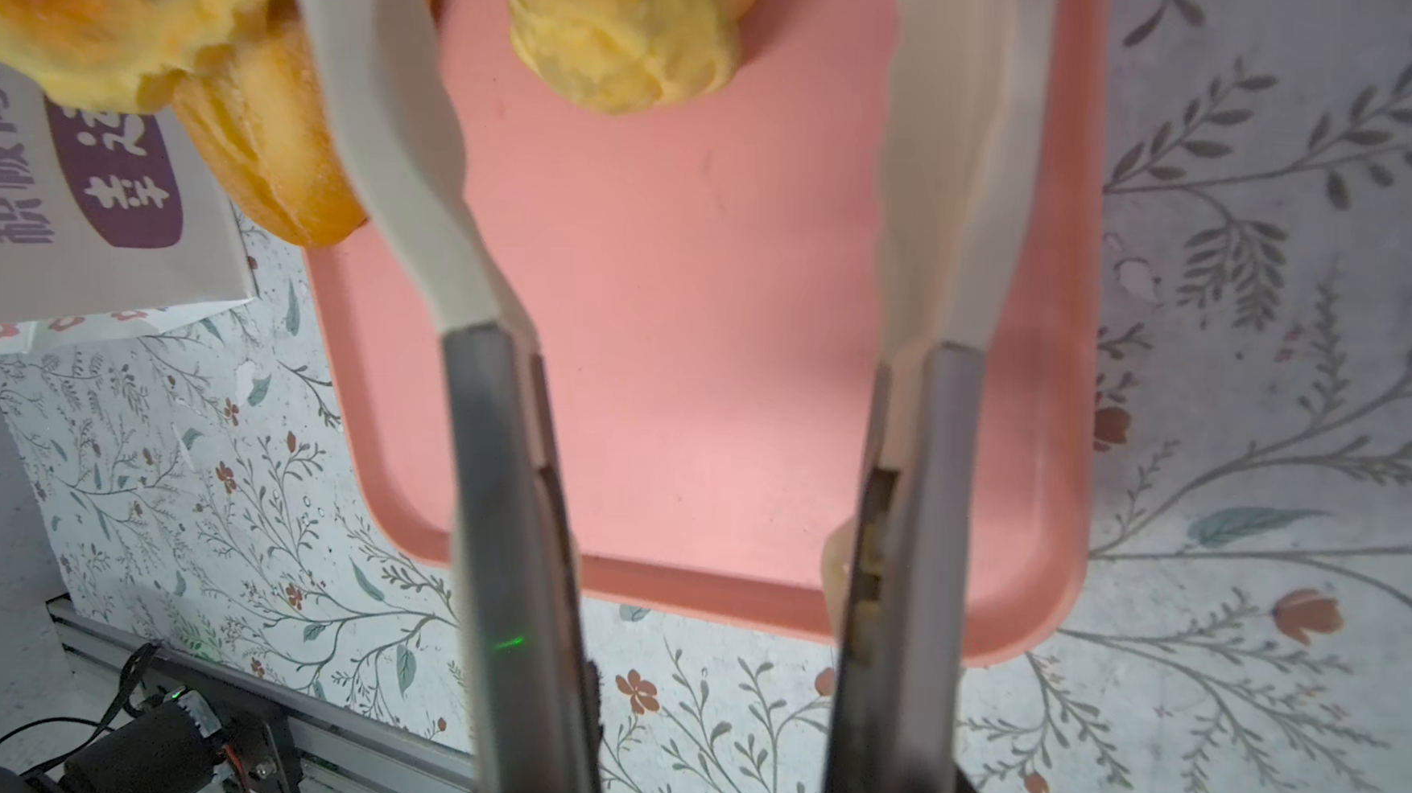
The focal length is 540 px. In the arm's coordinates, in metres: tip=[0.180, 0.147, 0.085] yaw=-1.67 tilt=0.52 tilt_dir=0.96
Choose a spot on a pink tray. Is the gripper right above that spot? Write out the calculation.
Pink tray: at (679, 231)
Going straight down, the gripper lands at: (831, 517)
Error right in the image ≈ -0.047 m
Error up in the image ≈ 0.077 m
Image right, in the arm's axes = (cos(yaw), sin(yaw)) = (cos(-1.67), sin(-1.67)) = (-0.099, -0.995)
Image up, in the arm's axes = (-sin(yaw), cos(yaw)) = (0.995, -0.099)
Move = error right × image right + error up × image up = -0.047 × (-0.099, -0.995) + 0.077 × (0.995, -0.099) = (0.081, 0.039) m
New position = tip + move = (0.180, 0.147) + (0.081, 0.039) = (0.261, 0.186) m
Distance to move = √(0.081² + 0.039²) = 0.090 m
Lined up (within 0.02 m)? 0.090 ≥ 0.02, so no
